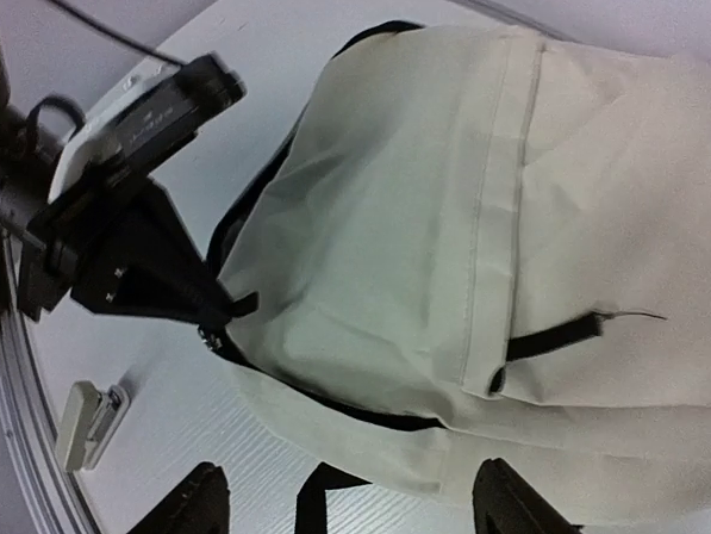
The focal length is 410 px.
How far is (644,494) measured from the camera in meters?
0.14

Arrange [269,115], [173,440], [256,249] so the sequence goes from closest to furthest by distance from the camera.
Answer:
[256,249]
[173,440]
[269,115]

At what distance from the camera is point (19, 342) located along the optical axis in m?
0.41

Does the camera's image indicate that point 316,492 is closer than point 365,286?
No

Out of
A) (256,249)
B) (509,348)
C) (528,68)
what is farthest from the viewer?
(256,249)

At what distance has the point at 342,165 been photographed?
10.16 inches

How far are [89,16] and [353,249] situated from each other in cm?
65.0

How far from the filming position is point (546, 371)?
6.65 inches

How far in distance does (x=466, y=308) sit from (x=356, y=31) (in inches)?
16.38

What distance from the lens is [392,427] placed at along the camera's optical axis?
0.640ft

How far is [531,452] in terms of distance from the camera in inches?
6.72

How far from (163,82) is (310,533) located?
0.30m

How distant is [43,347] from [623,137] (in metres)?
0.60

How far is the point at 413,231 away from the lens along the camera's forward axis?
21.3 centimetres

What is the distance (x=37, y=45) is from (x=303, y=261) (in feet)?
2.08

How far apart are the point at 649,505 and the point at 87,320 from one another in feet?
1.70

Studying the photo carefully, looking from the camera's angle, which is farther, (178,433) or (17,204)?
(178,433)

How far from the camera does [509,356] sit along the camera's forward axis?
0.18m

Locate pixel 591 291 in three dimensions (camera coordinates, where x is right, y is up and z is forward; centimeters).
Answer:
(11.0, -1.1, 17.0)

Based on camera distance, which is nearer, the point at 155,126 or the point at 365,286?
the point at 155,126

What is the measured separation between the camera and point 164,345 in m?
0.35

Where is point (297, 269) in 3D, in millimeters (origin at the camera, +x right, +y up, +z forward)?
(-36, -2, 249)

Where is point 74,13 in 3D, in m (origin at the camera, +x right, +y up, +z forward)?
(-0.454, 0.413, 0.469)
